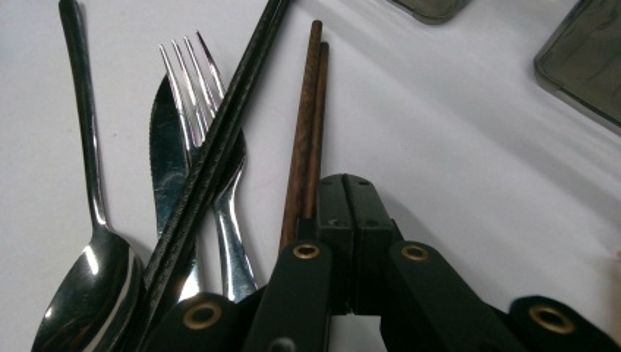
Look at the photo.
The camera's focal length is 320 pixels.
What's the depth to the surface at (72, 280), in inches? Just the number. 4.2
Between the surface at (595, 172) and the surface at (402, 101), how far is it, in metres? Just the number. 0.070
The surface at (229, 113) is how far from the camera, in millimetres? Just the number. 127
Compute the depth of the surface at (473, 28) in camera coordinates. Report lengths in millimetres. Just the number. 136
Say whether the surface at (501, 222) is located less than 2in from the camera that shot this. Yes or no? No
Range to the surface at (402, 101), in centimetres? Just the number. 12.7
